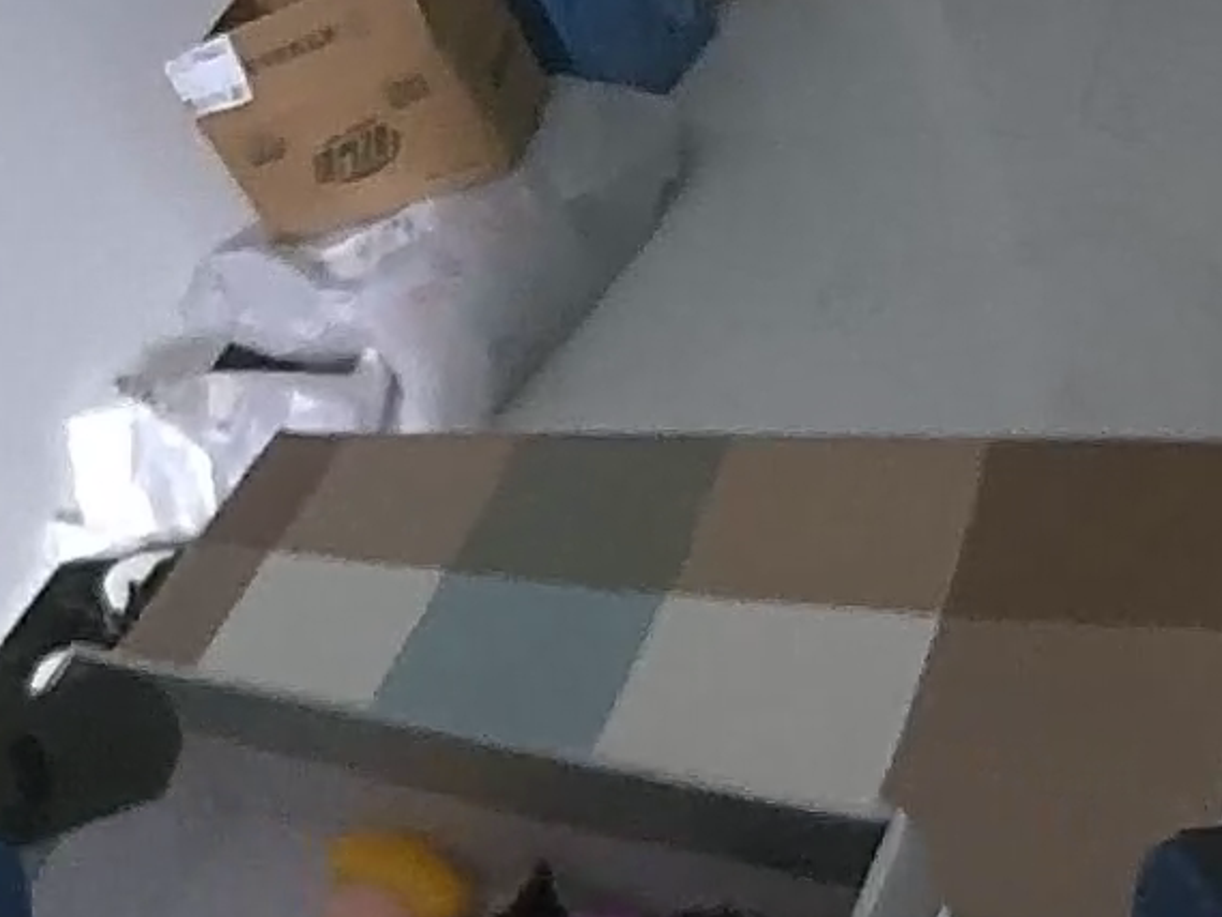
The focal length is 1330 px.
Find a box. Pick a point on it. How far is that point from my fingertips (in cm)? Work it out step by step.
Where the fingertips would meet: at (598, 816), depth ≈ 12.9 cm
Box: at (366, 76), depth ≈ 107.7 cm
Ahead = object depth − fingertip depth = 107.7 − 12.9 = 94.8 cm
Right of the fingertips ≈ -18.7 cm
Down from the fingertips ≈ -35.3 cm
Straight-line distance = √(ahead² + right² + down²) = √(94.8² + (-18.7)² + (-35.3)²) = 102.9 cm
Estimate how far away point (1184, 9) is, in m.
1.12
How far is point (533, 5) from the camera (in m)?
1.23
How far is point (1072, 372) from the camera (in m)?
0.87
